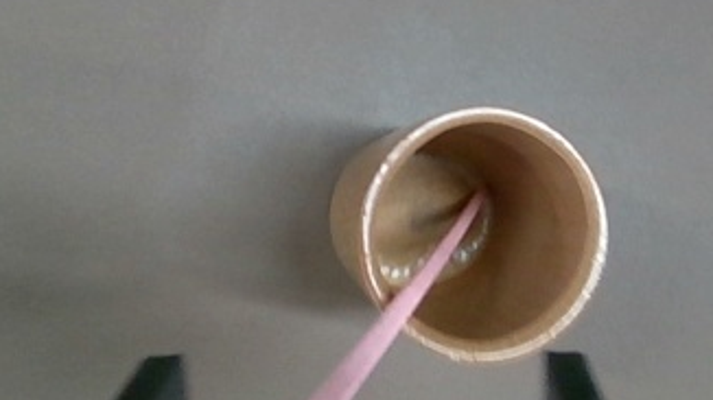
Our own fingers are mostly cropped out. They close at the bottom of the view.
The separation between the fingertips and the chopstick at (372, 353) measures 60 mm.
